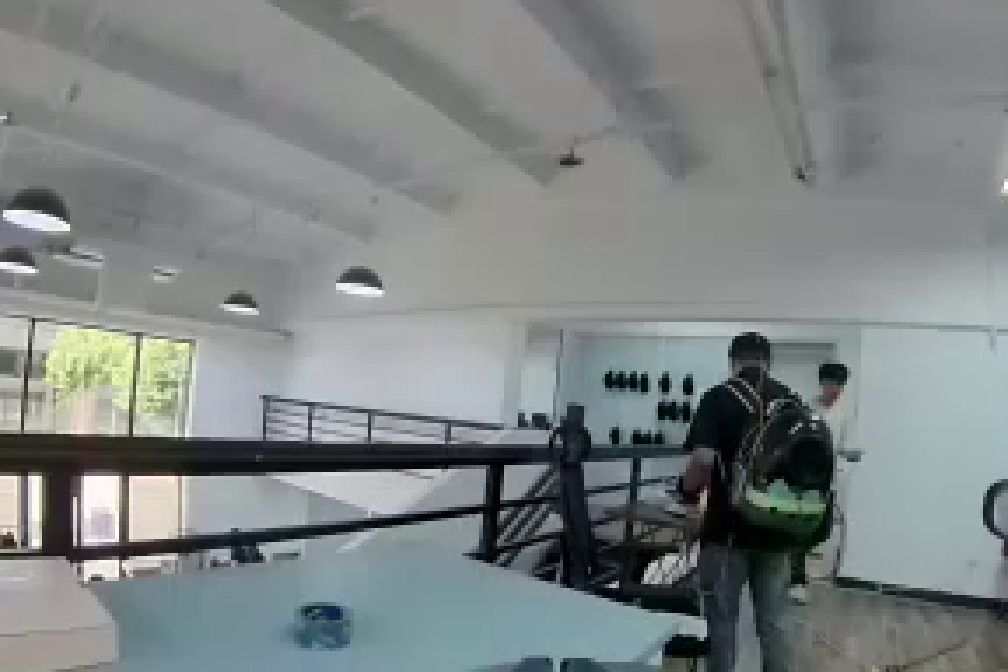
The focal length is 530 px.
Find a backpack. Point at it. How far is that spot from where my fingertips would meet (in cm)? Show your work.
Where the fingertips would meet: pixel (585, 654), depth ≈ 11.0 cm
Backpack: pixel (761, 477), depth ≈ 182.2 cm
Ahead = object depth − fingertip depth = 182.2 − 11.0 = 171.2 cm
Right of the fingertips ≈ 75.5 cm
Down from the fingertips ≈ 18.5 cm
Distance = √(ahead² + right² + down²) = √(171.2² + 75.5² + 18.5²) = 188.0 cm
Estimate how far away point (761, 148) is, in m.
4.145
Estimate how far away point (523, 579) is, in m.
1.234
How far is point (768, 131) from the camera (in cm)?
386.6
